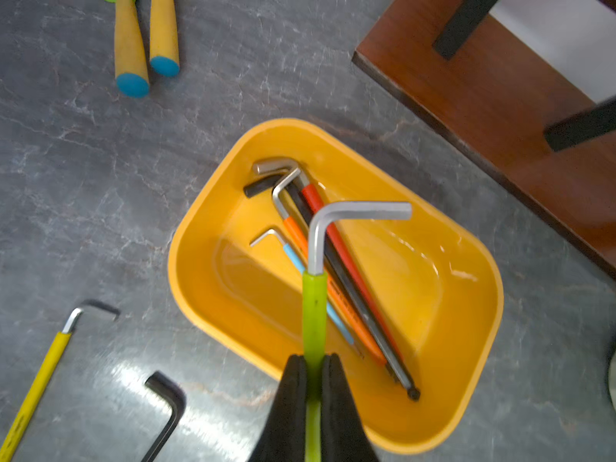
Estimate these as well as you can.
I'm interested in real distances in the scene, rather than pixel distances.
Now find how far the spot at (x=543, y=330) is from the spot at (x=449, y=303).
My estimate is 12.2 cm.
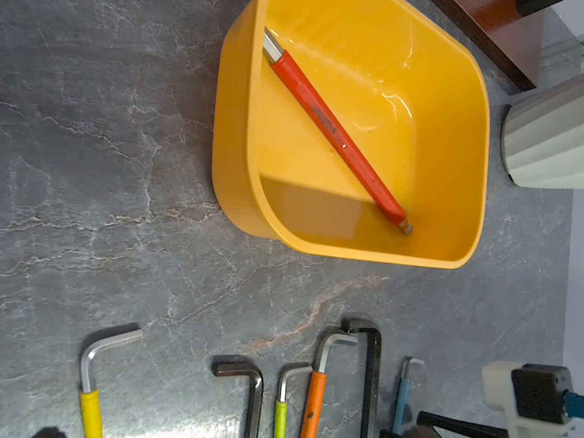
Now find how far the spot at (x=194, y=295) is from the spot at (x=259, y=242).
My estimate is 6.1 cm.
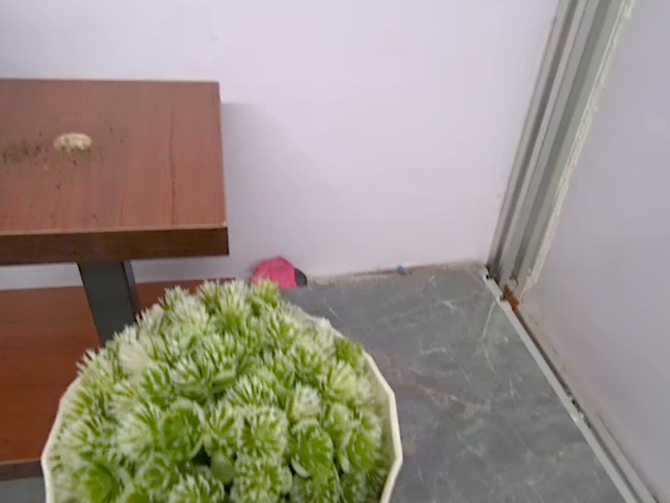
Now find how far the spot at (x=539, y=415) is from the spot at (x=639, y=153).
My estimate is 19.8 cm.
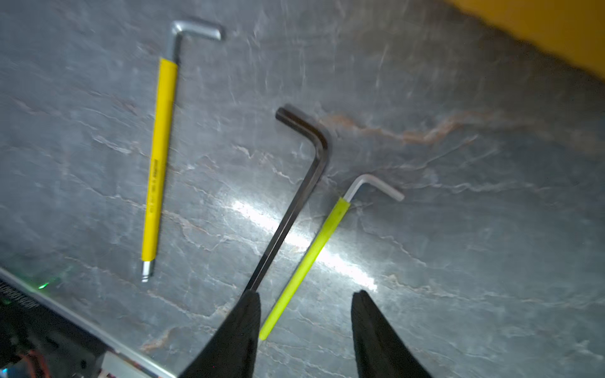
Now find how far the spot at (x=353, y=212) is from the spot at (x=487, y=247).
My estimate is 8.7 cm.
